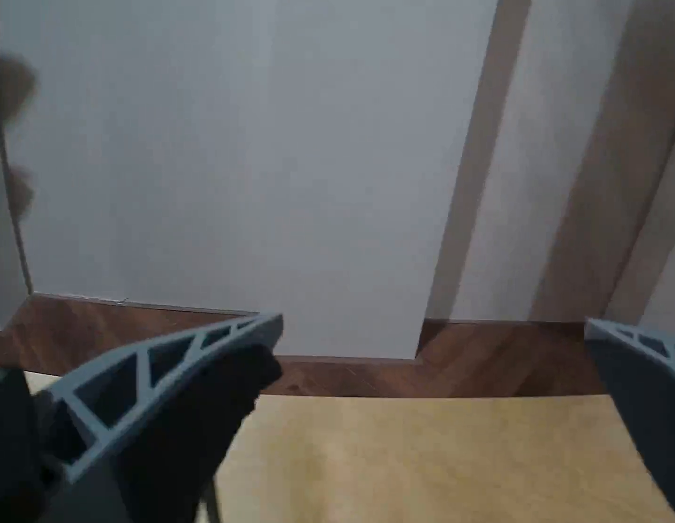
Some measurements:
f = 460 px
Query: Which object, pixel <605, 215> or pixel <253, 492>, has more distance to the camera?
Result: pixel <605, 215>
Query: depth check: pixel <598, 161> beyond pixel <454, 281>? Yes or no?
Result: no
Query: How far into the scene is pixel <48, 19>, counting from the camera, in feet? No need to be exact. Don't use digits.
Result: four feet
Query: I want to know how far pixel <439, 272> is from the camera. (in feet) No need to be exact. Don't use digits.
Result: five feet
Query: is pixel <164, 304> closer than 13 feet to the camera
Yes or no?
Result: yes
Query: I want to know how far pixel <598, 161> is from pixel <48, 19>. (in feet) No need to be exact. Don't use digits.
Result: five feet
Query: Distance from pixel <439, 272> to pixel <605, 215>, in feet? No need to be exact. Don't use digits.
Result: two feet
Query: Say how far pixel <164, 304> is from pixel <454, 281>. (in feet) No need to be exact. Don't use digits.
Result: three feet
